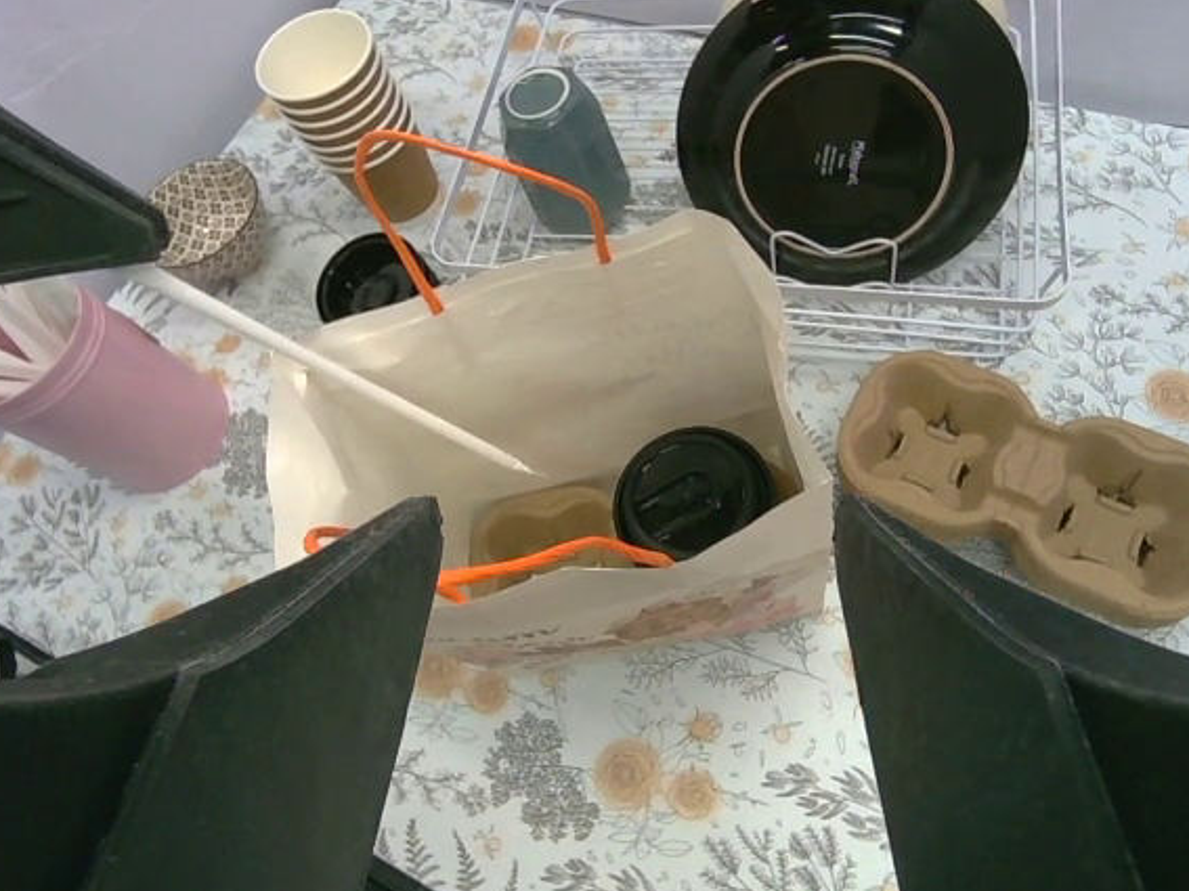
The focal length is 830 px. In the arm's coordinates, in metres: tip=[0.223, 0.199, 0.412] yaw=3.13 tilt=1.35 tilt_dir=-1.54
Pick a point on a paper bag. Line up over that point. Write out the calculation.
Paper bag: at (569, 359)
Going straight down, the gripper lands at: (766, 738)
Error right in the picture ≈ -0.074 m
Error up in the picture ≈ 0.154 m
Picture right, in the arm's axes = (cos(yaw), sin(yaw)) = (cos(3.13), sin(3.13)) = (-1.000, 0.012)
Picture up, in the arm's axes = (-sin(yaw), cos(yaw)) = (-0.012, -1.000)
Move = error right * picture right + error up * picture up = -0.074 * (-1.000, 0.012) + 0.154 * (-0.012, -1.000) = (0.072, -0.155) m
Target = tip + move = (0.223, 0.199) + (0.072, -0.155) = (0.295, 0.044) m
Length of the move = sqrt(0.072^2 + (-0.155)^2) = 0.171 m
Lined up before moving (within 0.02 m)? 0.171 >= 0.02, so no
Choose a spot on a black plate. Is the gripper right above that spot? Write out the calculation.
Black plate: at (862, 93)
Going straight down, the gripper lands at: (766, 738)
Error right in the picture ≈ 0.088 m
Error up in the picture ≈ 0.339 m
Picture right, in the arm's axes = (cos(yaw), sin(yaw)) = (cos(3.13), sin(3.13)) = (-1.000, 0.012)
Picture up, in the arm's axes = (-sin(yaw), cos(yaw)) = (-0.012, -1.000)
Move = error right * picture right + error up * picture up = 0.088 * (-1.000, 0.012) + 0.339 * (-0.012, -1.000) = (-0.092, -0.338) m
Target = tip + move = (0.223, 0.199) + (-0.092, -0.338) = (0.131, -0.139) m
Length of the move = sqrt((-0.092)^2 + (-0.338)^2) = 0.350 m
Lined up (within 0.02 m)? 0.350 >= 0.02, so no
